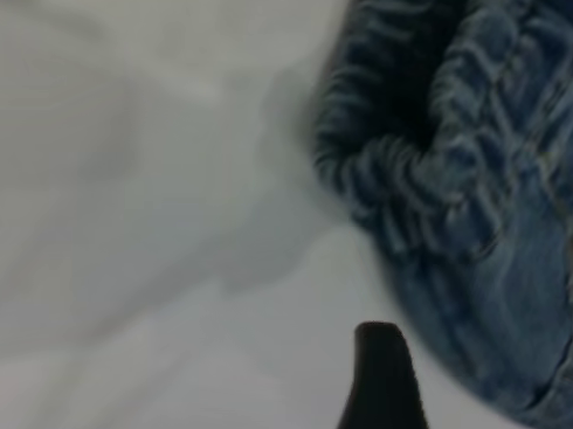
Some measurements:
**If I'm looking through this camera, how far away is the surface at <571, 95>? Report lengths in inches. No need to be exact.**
Estimated at 8 in.

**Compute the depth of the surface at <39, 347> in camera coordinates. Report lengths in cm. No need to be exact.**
I'd estimate 17 cm.

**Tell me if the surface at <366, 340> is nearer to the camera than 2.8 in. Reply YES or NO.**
NO.

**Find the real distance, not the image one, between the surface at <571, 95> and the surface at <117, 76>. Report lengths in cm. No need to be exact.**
Around 12 cm.

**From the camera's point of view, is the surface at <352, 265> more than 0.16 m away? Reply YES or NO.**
YES.

